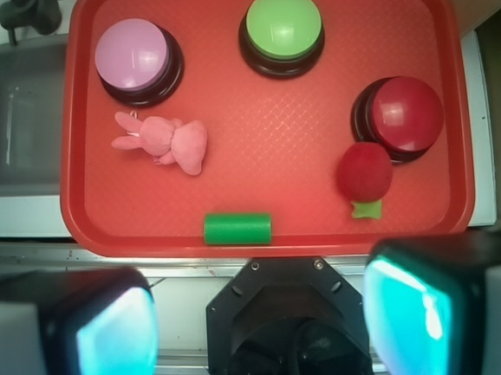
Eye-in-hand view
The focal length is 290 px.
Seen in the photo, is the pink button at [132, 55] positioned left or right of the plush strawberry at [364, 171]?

left

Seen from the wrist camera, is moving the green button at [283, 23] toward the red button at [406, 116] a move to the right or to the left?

right

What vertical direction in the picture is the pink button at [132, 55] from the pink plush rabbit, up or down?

up

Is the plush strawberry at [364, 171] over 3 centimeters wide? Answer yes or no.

Yes

